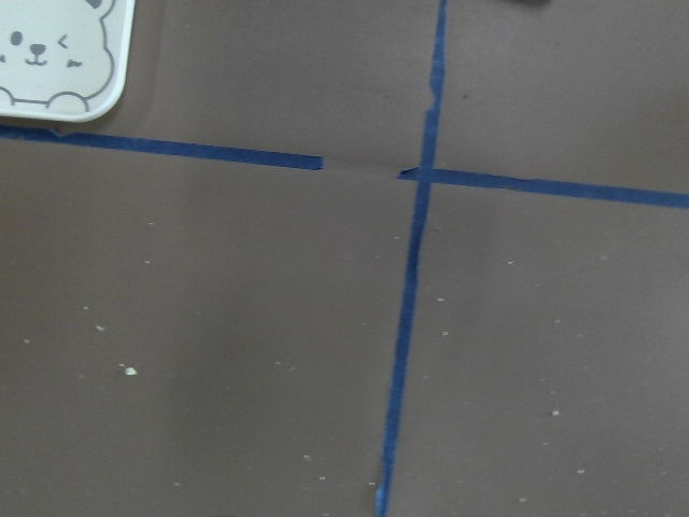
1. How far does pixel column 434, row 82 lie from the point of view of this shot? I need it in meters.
0.350 m
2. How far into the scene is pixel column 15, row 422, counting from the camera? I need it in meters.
0.356 m
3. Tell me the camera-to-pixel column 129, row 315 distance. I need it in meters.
0.355 m
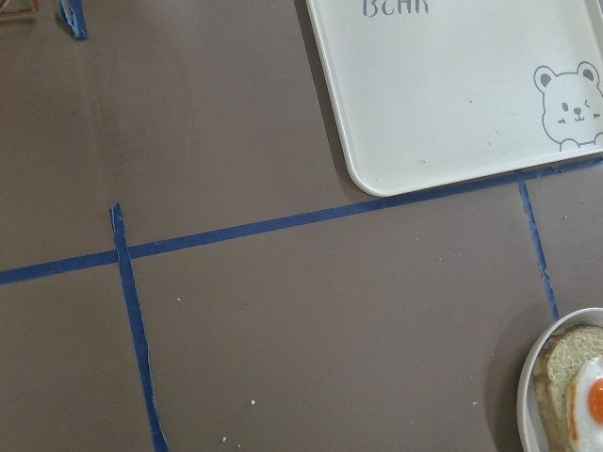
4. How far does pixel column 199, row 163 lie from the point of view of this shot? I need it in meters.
0.365 m
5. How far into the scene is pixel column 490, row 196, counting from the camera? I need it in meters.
0.453 m
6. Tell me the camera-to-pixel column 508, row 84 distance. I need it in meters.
0.478 m
